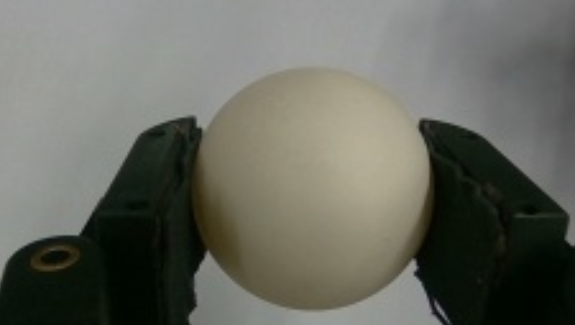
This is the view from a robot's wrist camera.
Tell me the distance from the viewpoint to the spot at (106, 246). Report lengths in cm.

approx. 7.2 cm

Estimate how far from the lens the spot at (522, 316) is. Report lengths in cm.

approx. 7.2 cm

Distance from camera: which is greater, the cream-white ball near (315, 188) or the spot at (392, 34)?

the spot at (392, 34)

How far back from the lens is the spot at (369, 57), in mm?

approx. 260 mm

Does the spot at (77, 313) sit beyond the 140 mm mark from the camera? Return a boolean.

false

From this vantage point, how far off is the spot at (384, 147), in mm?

approx. 76 mm

